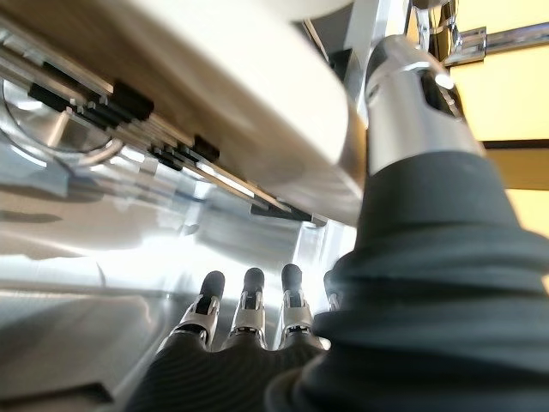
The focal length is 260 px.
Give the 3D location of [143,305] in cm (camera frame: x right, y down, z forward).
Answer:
(-15.7, 12.3, 33.3)

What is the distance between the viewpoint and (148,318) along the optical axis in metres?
0.34

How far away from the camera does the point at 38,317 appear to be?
25.2cm

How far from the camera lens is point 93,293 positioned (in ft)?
0.94

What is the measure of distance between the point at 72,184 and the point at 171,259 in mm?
148

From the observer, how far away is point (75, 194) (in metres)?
0.26

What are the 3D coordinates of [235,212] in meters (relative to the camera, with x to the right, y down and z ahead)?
(-0.043, 0.005, 0.345)

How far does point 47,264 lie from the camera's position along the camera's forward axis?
0.26m

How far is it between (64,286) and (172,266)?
119mm

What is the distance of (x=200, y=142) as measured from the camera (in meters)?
0.13

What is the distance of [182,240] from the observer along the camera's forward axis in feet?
1.19

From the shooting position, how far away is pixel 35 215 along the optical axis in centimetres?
24.3

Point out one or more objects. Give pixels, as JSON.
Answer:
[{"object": "plate", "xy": [215, 59]}]

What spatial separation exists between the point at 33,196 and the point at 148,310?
0.18 meters

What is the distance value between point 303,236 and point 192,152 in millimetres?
178
